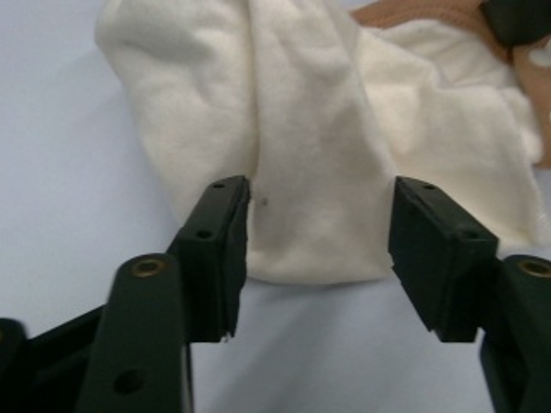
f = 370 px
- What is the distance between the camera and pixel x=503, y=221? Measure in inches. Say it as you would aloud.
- four inches
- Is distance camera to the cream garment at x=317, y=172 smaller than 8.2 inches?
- yes
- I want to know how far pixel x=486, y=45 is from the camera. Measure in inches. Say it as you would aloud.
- five inches
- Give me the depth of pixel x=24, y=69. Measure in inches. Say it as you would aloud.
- seven inches
